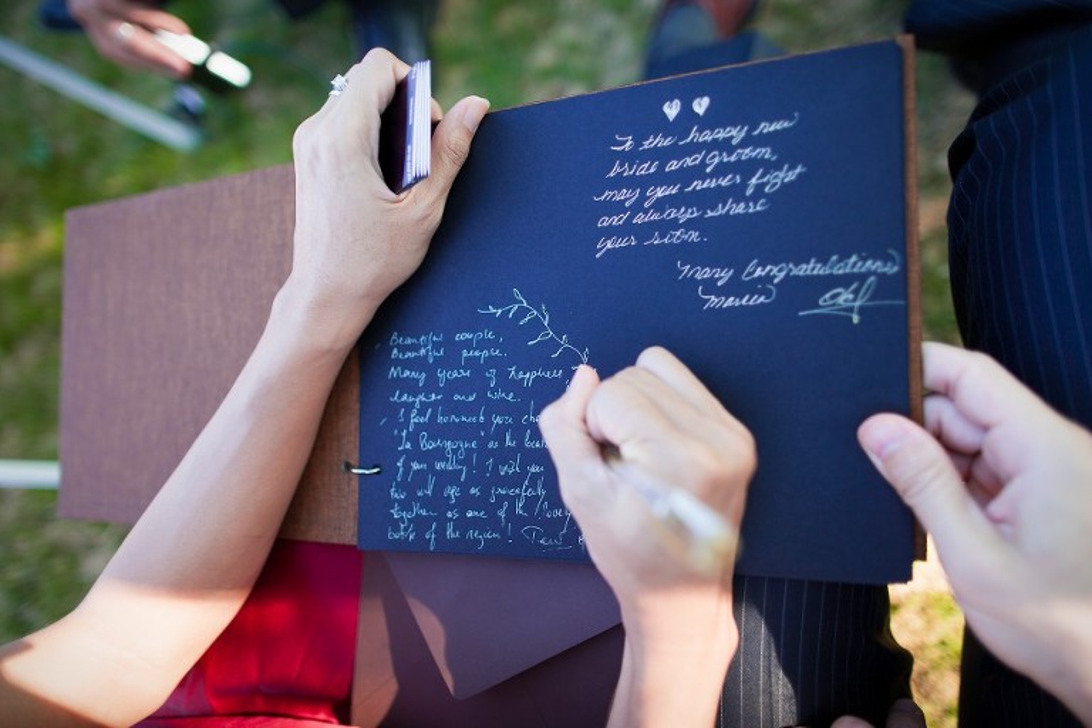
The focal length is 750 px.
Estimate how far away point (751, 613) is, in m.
0.469
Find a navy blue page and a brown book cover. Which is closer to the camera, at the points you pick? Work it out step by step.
Navy blue page: pixel (678, 273), depth ≈ 39.2 cm
Brown book cover: pixel (181, 344), depth ≈ 55.3 cm
Comparison: 39.2 < 55.3
Closer: navy blue page
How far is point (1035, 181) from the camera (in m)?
0.441
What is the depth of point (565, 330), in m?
0.418
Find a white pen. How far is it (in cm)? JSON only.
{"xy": [686, 523], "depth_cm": 32.3}
